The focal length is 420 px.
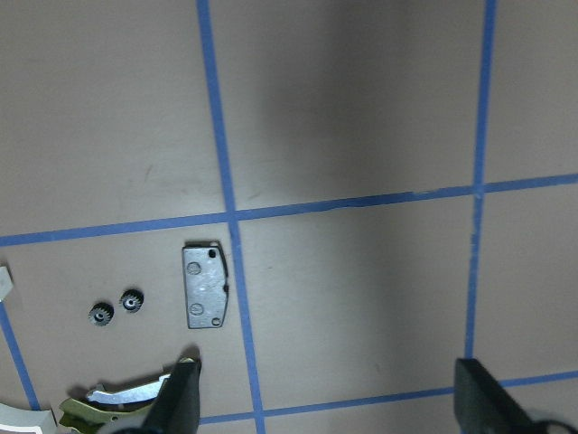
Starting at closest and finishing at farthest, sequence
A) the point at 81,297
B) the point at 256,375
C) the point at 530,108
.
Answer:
the point at 530,108, the point at 81,297, the point at 256,375

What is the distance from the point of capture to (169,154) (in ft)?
1.252

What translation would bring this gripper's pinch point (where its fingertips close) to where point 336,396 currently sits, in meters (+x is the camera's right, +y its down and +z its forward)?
(0.039, 0.145, 0.318)

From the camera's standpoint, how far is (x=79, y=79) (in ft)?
1.170

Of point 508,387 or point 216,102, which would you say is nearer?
point 216,102

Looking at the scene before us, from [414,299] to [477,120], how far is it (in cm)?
19.0

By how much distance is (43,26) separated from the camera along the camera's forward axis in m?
0.342

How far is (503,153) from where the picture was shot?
39.9 centimetres

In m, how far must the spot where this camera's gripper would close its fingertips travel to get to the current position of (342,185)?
0.259

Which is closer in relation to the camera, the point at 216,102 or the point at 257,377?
the point at 216,102

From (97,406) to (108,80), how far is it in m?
0.342

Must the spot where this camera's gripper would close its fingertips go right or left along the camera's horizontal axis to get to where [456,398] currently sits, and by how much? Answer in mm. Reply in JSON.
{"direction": "right", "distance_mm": 44}

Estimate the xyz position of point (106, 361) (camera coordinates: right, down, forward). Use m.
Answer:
(-0.197, 0.152, 0.446)

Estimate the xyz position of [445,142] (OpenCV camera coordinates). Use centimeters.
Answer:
(14.5, -7.1, 39.3)

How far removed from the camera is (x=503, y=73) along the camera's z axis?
0.376 metres

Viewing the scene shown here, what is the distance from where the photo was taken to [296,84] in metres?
0.369

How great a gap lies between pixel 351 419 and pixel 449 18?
1.420 ft

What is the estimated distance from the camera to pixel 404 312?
0.448 metres

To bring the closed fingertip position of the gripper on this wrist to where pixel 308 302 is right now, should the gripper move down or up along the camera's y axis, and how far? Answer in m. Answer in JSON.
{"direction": "down", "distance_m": 0.030}

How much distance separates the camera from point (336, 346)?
18.00 inches

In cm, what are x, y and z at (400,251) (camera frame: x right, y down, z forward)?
(11.1, 3.4, 42.6)

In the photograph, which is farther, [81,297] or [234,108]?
[81,297]

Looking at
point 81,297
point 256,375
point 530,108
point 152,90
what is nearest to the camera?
point 152,90

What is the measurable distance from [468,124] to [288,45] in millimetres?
180

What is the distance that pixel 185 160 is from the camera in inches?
15.13

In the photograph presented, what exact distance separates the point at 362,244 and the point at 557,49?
0.248m

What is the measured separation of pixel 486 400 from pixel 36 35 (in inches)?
15.87
